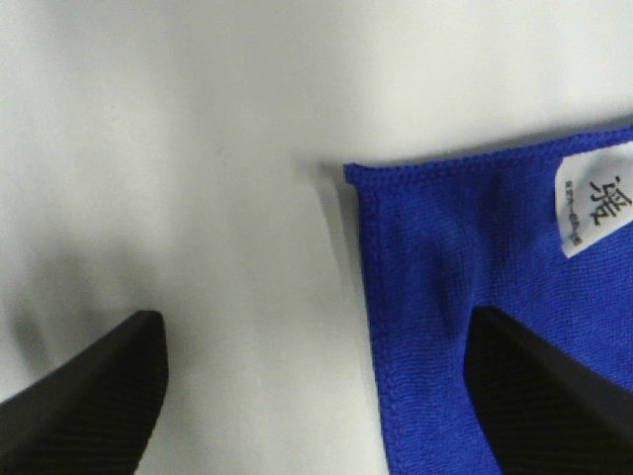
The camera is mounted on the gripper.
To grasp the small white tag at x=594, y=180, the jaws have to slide right.
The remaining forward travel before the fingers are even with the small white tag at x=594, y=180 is 1.0 in.
